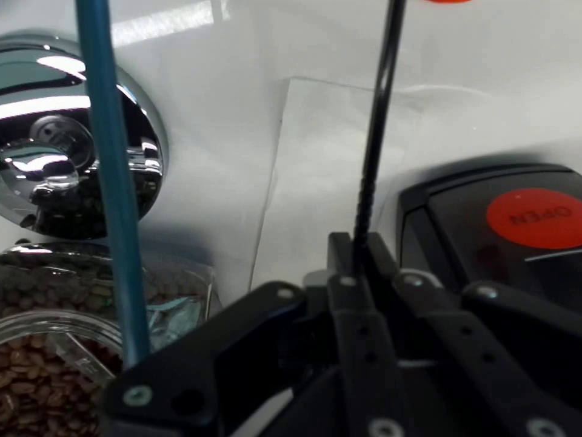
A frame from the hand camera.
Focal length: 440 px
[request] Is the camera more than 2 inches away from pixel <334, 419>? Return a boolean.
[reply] True
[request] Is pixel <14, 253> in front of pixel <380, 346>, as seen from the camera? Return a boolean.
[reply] False
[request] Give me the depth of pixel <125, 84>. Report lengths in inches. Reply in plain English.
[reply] The range from the camera to pixel <125, 84> is 9.6 inches.
